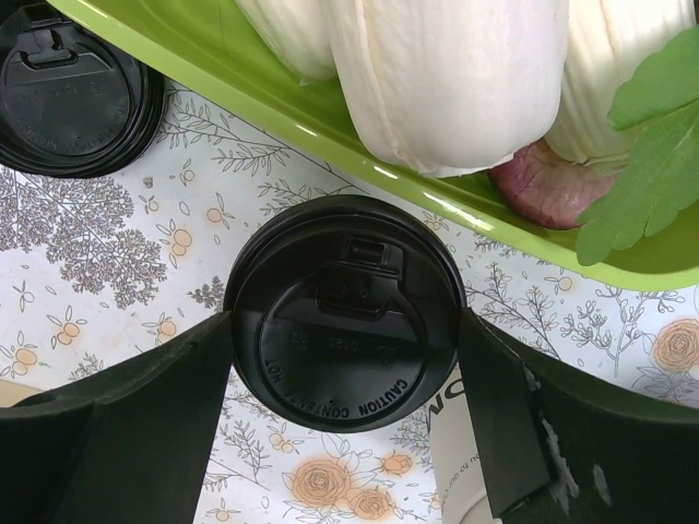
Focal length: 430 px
> If the camera were level and pointing due north, would the green plastic tray at <202, 43> be toward the west or east?
west
> Before grasping, the arm should get the green plastic tray at <202, 43> into the image centre. Should the camera yaw right or left?
left
